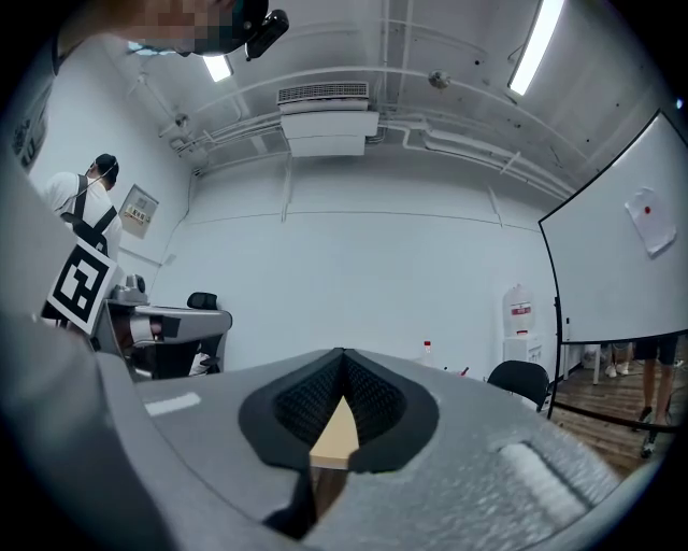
In three-dimensional space, how far apart are point (311,290) and point (202,299) (cm)? 106 centimeters.
how far away is point (311,290) from the camera in this shot
I need it in cm. 133 centimeters.
What distance separates point (377,137) from the camera (cm)? 135 centimeters.
Please tell me the depth of point (366,186) as seen from the camera. I need it in cm. 158 centimeters.
Tell me the distance from the camera to point (230,214). I need it in cm. 160 centimeters.
How far is point (404,294) from me, looking through this camera (cm)? 127 centimeters.
